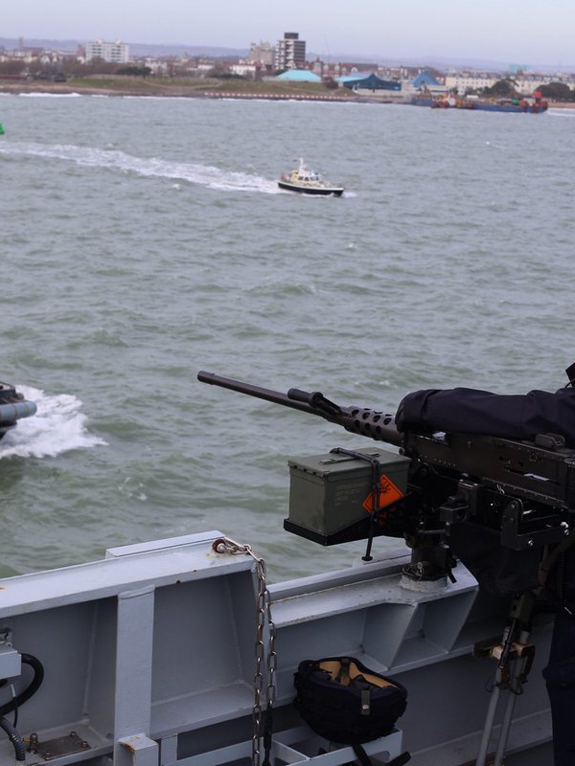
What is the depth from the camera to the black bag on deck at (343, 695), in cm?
416.4
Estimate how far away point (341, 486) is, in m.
4.059
